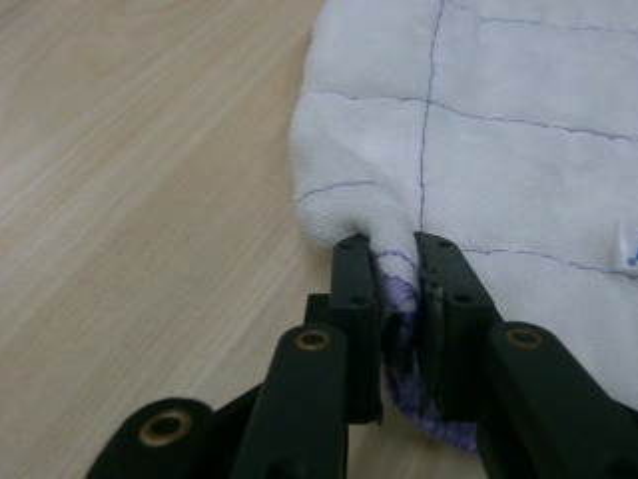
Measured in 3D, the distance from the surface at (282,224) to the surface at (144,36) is 0.101 m.
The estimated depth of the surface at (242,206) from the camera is 0.132 m.
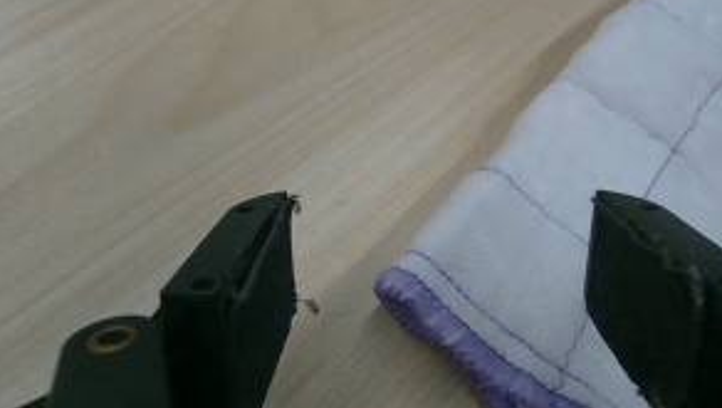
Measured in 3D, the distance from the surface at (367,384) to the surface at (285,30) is 0.109 m.
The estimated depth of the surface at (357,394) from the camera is 0.124 m.
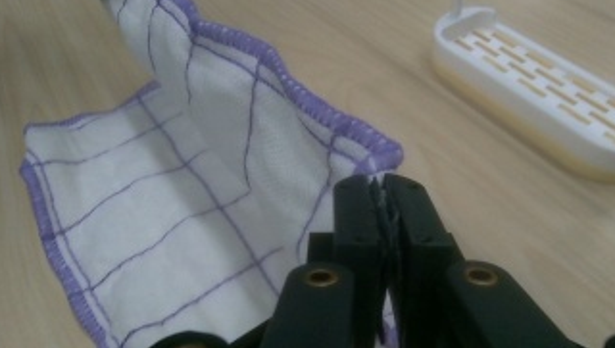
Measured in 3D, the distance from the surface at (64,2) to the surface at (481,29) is 0.372 m.
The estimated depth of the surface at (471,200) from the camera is 0.226 m.
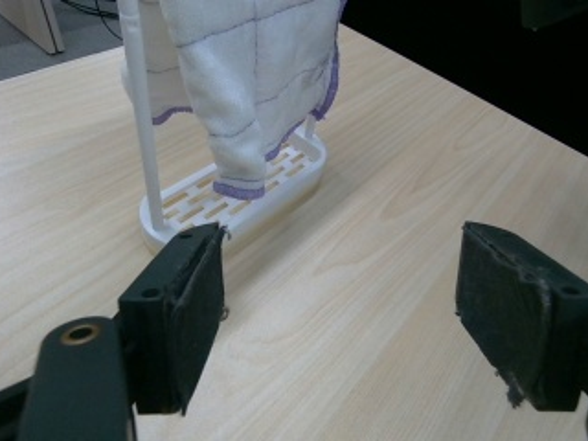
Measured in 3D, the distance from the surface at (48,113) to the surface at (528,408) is 0.440 m.
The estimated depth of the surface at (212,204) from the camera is 0.302 m.
